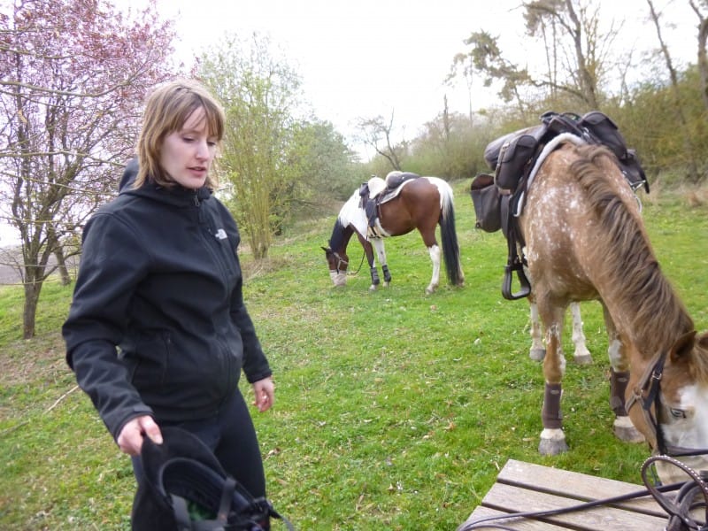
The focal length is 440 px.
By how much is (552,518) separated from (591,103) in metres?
14.1

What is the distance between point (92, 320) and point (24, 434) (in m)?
4.38

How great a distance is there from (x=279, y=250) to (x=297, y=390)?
987 cm

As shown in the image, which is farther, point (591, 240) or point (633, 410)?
point (591, 240)

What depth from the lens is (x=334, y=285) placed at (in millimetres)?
8797

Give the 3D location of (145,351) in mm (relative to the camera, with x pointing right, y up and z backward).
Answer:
(-623, -258, -1314)

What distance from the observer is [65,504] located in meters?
3.16

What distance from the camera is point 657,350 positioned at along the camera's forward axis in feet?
6.10

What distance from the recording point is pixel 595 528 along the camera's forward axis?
1.53 metres

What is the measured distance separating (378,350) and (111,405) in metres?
4.27

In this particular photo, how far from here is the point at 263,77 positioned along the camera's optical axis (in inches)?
457

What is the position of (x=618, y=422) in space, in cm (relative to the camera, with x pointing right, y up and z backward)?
(180, -107, -300)

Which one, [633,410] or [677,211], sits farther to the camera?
[677,211]

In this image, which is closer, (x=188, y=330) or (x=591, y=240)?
(x=188, y=330)

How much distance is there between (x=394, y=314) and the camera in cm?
649

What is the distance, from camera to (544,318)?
304 centimetres

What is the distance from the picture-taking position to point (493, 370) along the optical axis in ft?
13.9

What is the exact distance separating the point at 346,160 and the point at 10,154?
740 inches

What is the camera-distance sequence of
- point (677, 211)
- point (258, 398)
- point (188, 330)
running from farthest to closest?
point (677, 211) > point (258, 398) > point (188, 330)

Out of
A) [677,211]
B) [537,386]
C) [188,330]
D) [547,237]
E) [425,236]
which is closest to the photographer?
[188,330]

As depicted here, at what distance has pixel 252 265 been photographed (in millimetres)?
11508

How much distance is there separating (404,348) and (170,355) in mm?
4090

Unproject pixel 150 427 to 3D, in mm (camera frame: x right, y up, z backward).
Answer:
(-512, -407, -1107)
